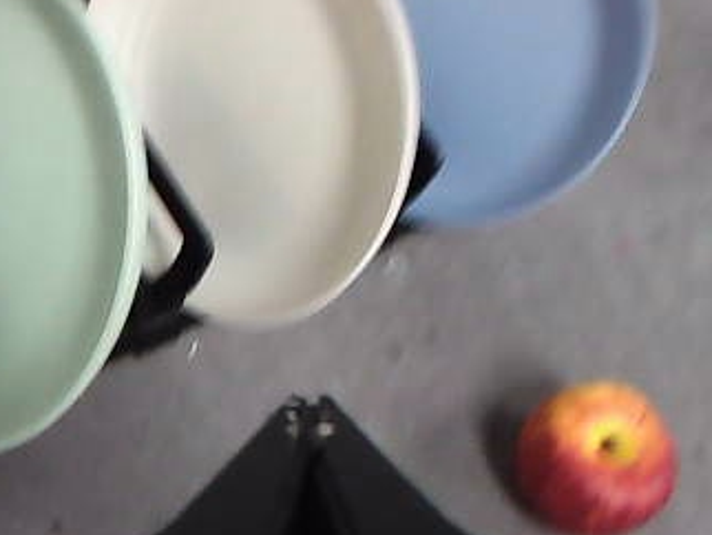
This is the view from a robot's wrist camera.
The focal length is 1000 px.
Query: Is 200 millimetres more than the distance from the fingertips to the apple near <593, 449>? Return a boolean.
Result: false
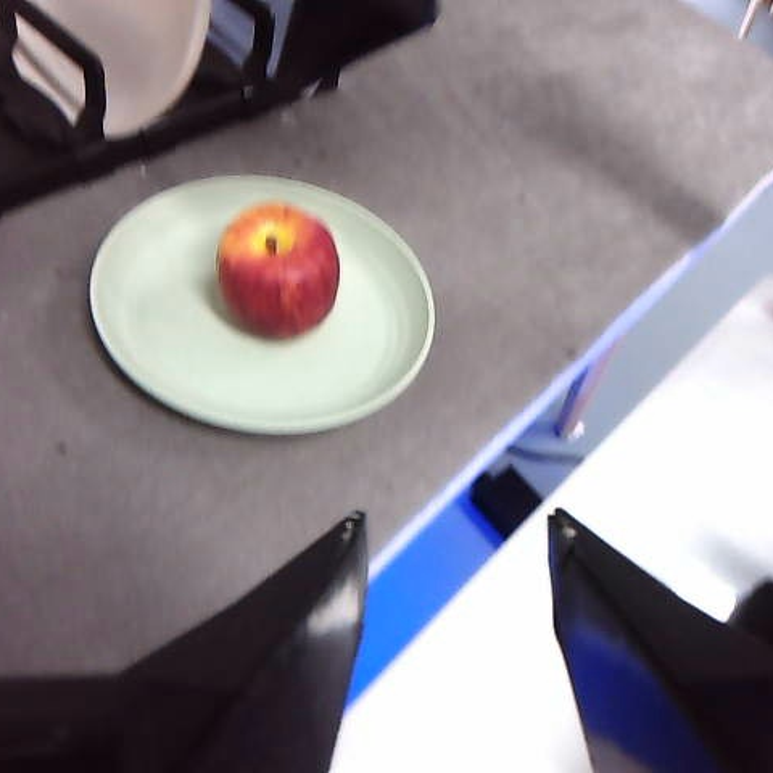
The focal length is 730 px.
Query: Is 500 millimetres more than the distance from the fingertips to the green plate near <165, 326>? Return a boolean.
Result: true
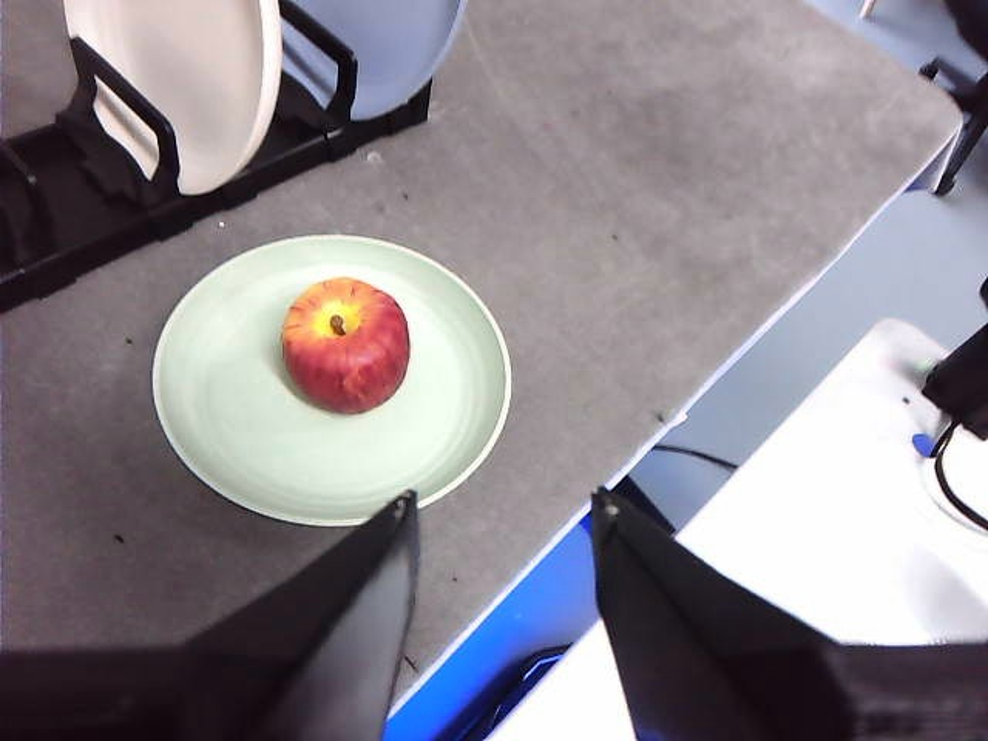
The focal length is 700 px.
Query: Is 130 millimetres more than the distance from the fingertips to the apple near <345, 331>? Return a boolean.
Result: false
